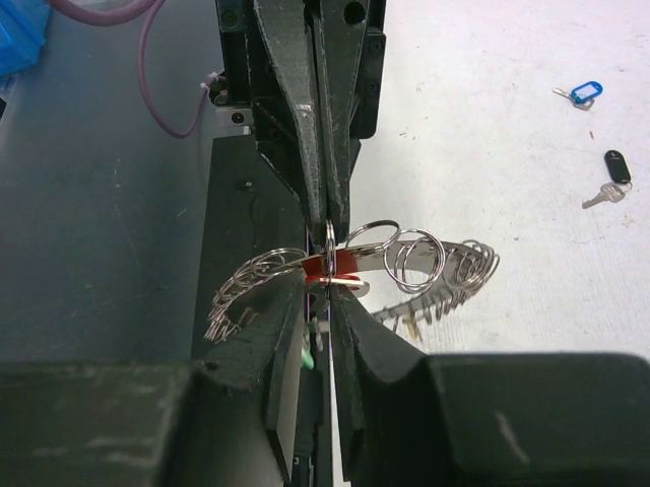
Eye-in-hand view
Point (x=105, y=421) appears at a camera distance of 3.1 centimeters.
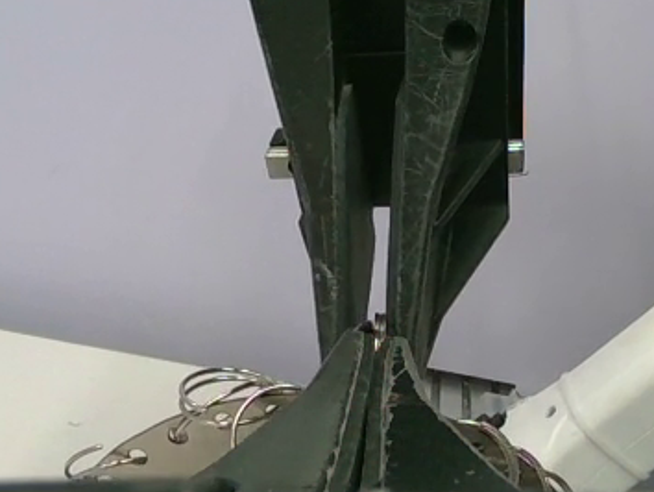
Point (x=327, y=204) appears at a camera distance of 16.6 centimeters.
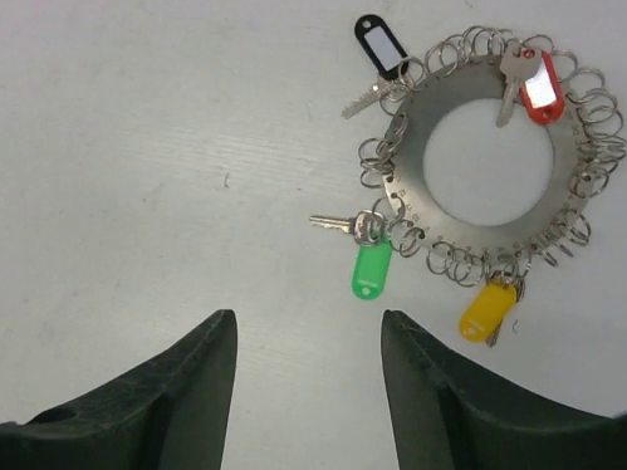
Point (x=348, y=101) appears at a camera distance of 34.9 centimeters.
